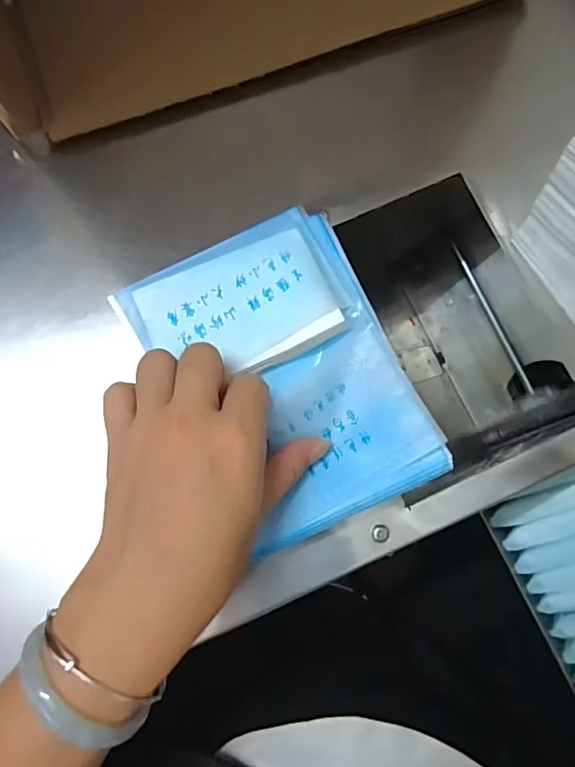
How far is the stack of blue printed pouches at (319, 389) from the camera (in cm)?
26.9
